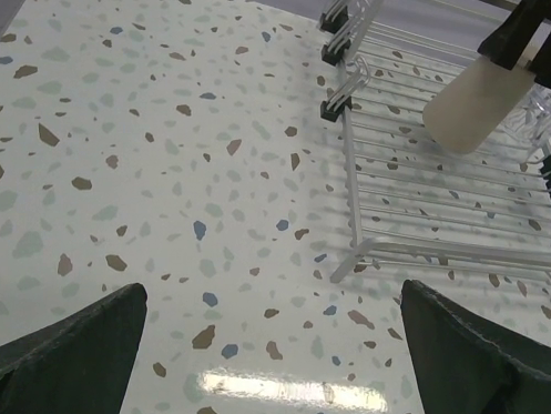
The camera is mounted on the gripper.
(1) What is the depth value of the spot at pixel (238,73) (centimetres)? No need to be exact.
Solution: 57 cm.
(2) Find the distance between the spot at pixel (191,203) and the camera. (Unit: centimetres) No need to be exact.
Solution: 45 cm.
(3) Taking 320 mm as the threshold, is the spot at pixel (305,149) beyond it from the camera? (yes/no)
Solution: Yes.
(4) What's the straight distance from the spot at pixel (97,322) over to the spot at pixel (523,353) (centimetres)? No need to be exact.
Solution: 10 cm.
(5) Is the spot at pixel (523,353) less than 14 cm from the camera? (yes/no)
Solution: Yes.
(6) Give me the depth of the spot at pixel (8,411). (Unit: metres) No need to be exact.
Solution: 0.08 m.
